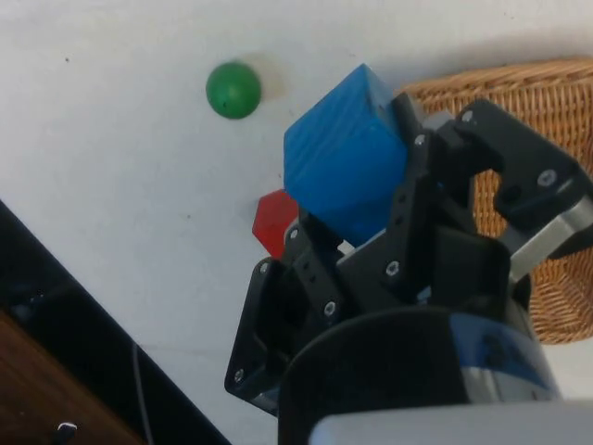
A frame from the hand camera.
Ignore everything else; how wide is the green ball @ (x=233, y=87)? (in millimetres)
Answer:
42 millimetres
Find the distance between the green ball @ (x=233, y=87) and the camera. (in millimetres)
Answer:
428 millimetres
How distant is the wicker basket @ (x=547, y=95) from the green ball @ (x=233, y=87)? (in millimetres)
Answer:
235 millimetres
